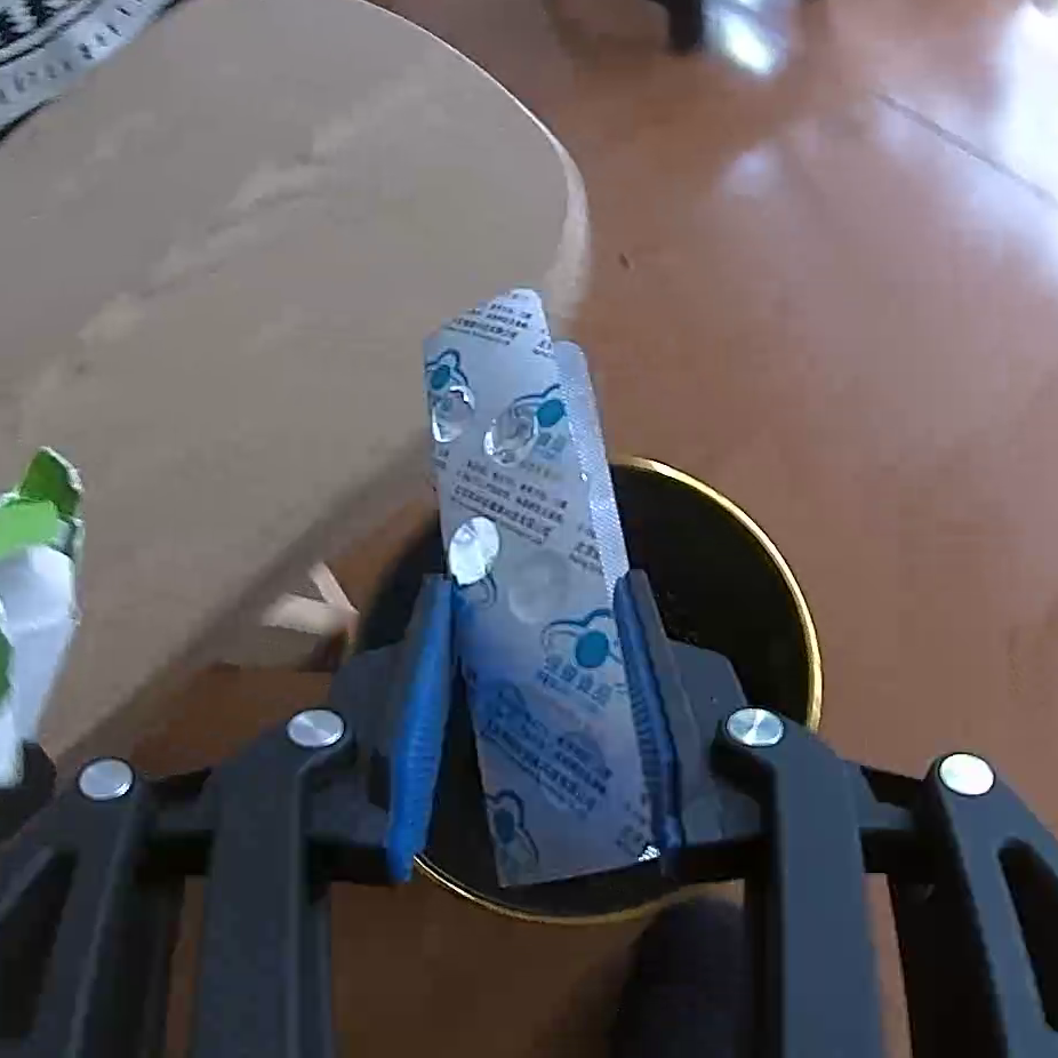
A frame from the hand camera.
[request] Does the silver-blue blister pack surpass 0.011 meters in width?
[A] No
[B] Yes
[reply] B
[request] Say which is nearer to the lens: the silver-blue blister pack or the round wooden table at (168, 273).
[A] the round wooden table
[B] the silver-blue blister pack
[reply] B
